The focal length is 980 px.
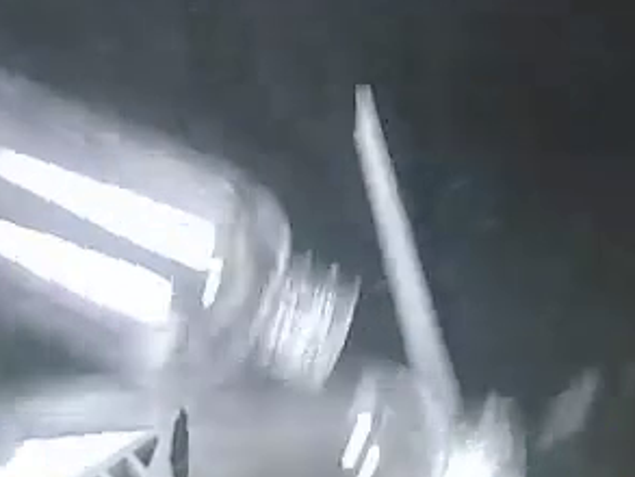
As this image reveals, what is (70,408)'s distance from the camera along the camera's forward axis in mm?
226

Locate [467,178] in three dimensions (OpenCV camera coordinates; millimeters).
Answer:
(33, -13, 217)

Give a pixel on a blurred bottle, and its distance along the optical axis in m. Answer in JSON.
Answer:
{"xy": [265, 469], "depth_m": 0.224}

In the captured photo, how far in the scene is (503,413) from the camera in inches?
8.64

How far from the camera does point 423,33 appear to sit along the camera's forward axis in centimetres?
21.6

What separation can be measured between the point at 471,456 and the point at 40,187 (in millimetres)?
114

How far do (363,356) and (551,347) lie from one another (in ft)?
0.137

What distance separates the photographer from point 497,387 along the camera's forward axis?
219 mm

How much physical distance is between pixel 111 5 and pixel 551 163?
0.334 feet

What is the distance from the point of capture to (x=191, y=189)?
0.219 metres

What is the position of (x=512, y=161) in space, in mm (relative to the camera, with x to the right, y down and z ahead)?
(42, -17, 216)

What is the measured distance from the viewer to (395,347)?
8.66 inches

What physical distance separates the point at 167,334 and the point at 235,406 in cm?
2.2

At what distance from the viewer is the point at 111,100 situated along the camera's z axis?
220mm

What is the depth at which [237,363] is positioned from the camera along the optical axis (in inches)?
8.68
